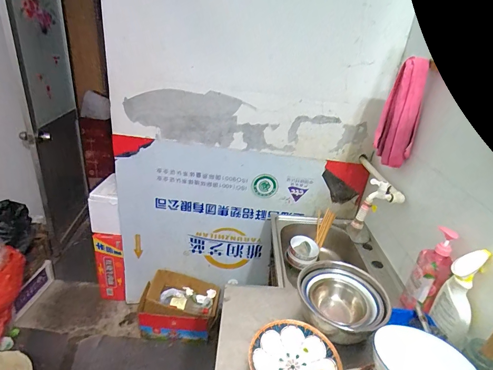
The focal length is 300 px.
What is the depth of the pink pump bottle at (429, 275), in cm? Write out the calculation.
Edge pixels: (449, 228), (413, 309)
True span: about 23.6 cm
Span in pixels = sqrt((449 - 413)^2 + (309 - 228)^2) = 89 px
Distance = focal length * true span / span in pixels = 300 * 23.6 / 89 = 79.6 cm
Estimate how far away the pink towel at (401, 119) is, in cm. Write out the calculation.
Edge pixels: (416, 56), (386, 166)
True span: about 37.4 cm
Span in pixels = sqrt((416 - 386)^2 + (166 - 56)^2) = 114 px
Distance = focal length * true span / span in pixels = 300 * 37.4 / 114 = 98.4 cm
